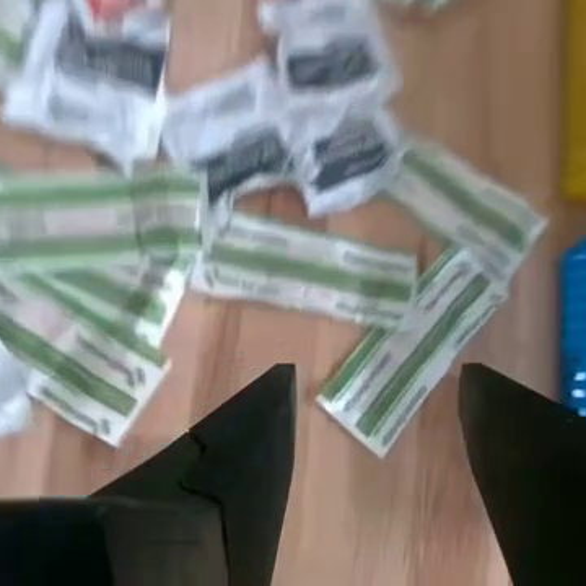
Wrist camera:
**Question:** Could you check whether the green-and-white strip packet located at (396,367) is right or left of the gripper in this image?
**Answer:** right

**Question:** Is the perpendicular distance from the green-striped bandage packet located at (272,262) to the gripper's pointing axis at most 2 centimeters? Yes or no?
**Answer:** No.

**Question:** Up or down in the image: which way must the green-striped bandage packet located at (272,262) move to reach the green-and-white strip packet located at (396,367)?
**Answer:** down

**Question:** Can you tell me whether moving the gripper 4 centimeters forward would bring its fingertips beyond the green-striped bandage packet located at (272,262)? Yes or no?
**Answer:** No.

